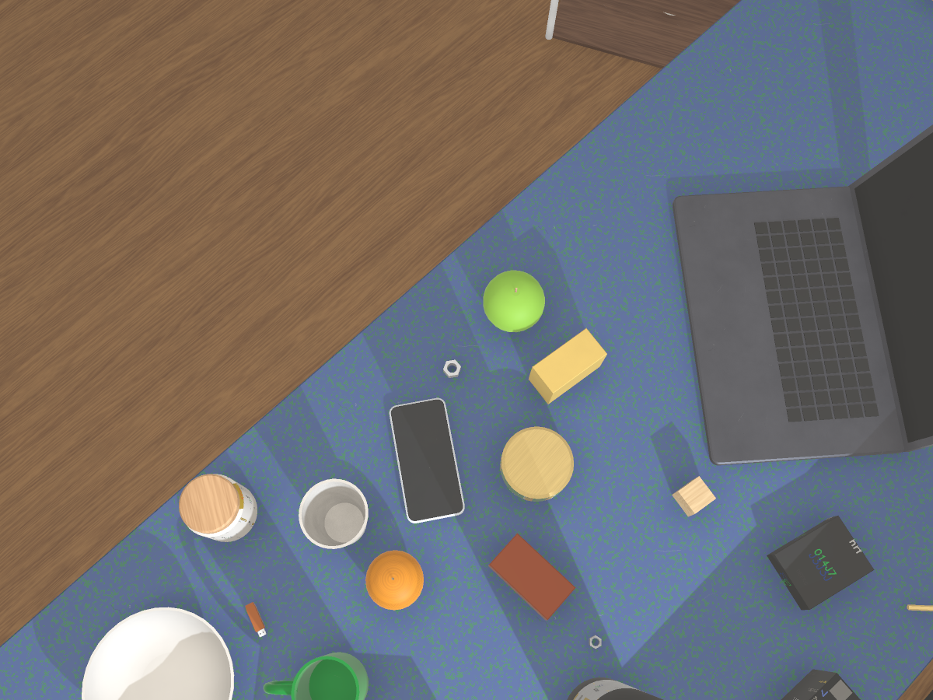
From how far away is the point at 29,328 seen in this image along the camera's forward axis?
190.5 cm

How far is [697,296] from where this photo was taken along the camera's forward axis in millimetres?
1132

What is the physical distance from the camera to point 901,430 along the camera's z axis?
1085 millimetres

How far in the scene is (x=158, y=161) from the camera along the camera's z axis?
2021 millimetres

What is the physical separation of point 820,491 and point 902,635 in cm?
18.2

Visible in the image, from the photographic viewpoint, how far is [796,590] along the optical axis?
1020 mm

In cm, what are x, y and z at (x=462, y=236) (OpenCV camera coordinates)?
(-0.9, -25.1, 198.0)

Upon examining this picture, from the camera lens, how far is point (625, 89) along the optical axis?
6.857 feet

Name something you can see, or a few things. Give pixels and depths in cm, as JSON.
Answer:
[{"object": "box", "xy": [820, 563], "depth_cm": 102.5}, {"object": "nut", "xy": [452, 363], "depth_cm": 110.7}]

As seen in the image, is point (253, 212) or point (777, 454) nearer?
point (777, 454)

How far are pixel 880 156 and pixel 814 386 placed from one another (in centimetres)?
34.7

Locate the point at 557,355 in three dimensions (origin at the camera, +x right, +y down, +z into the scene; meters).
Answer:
(0.108, 0.006, 1.059)

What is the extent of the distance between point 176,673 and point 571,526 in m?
0.477

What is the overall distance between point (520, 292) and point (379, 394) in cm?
21.3

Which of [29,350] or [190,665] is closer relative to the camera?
[190,665]

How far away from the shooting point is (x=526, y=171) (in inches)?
79.80

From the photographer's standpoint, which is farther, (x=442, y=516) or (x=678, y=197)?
(x=678, y=197)

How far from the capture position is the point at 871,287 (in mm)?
1136
